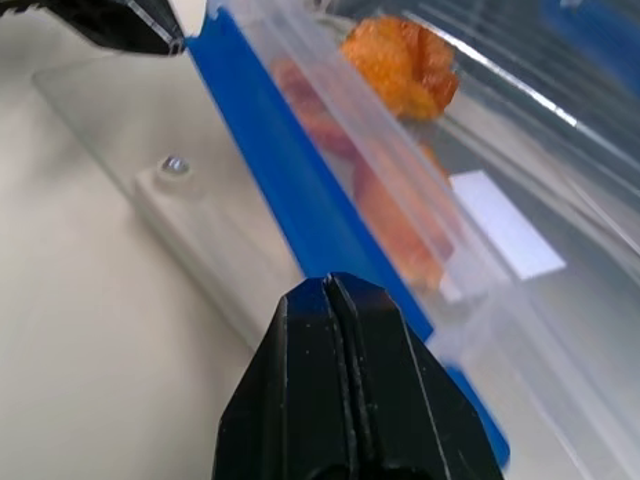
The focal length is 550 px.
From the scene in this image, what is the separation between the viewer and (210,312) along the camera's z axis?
195mm

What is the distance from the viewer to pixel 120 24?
163 millimetres

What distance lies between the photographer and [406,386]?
0.06m

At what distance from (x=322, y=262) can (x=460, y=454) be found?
0.07 m

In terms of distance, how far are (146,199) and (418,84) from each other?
11.2 centimetres

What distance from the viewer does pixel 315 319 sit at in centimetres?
7.4

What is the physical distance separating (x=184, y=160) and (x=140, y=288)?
5.5cm

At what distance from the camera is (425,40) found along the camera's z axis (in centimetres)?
21.3

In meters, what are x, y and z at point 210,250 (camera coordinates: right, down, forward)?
(-0.039, 0.004, 0.193)

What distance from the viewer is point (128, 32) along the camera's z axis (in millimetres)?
165

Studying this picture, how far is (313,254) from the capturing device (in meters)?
0.12

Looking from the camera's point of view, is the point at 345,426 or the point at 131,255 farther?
the point at 131,255

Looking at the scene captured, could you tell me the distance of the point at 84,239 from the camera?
0.21m

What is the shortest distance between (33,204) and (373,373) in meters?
0.19

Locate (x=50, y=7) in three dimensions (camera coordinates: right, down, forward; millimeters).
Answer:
(-86, -74, 172)

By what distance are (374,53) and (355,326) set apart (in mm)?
152

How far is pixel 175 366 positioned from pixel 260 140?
0.08m

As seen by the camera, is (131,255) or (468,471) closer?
(468,471)

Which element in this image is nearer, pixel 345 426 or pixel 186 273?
pixel 345 426

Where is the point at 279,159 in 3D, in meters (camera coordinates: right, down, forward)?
(-0.011, -0.021, 0.142)

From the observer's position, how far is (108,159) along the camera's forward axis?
8.61 inches
